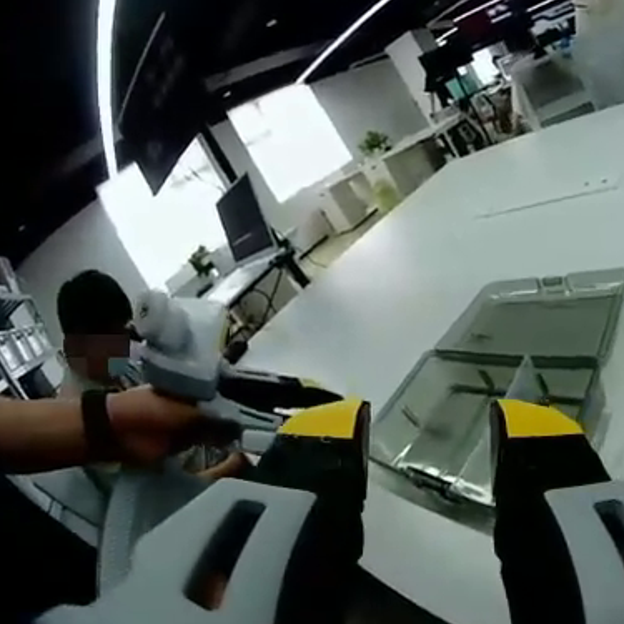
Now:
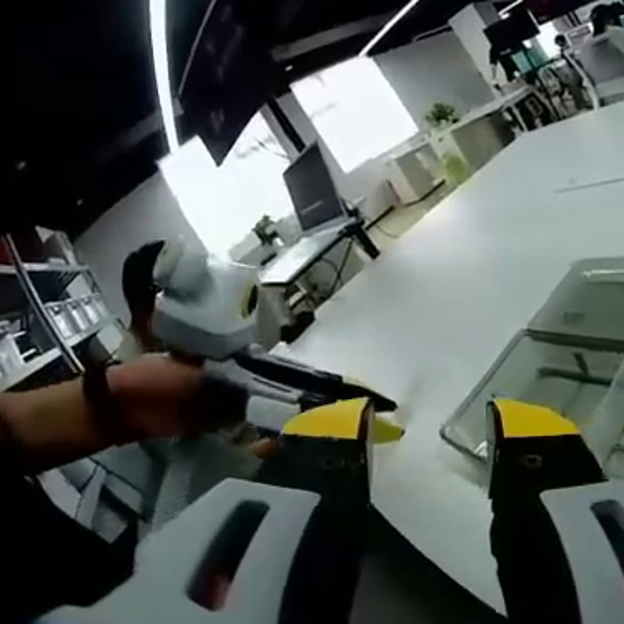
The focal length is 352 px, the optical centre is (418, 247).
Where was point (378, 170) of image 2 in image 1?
[312, 199]
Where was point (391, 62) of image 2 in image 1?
[328, 89]
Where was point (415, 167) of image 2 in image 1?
[348, 195]
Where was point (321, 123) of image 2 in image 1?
[256, 152]
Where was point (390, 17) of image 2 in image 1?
[328, 44]
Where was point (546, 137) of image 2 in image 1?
[474, 163]
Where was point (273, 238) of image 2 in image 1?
[210, 269]
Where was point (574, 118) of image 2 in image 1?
[503, 144]
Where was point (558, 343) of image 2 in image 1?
[464, 361]
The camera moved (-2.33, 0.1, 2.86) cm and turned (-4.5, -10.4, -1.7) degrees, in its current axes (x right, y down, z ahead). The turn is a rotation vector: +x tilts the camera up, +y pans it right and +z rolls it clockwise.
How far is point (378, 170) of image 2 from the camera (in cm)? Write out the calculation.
Same point in image 1: (312, 199)
Lens distortion: small
With the camera's turn undone = (312, 199) rotated by (4.5, 10.4, 1.7) degrees = (380, 171)
Parallax in x = 380 - 378 = 2 px, too small to triangulate
Depth by eye ≈ 524.5 cm
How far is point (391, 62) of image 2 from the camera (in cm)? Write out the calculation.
Same point in image 1: (328, 89)
Lens distortion: too large to triangulate
Depth by eye ≈ 538.0 cm
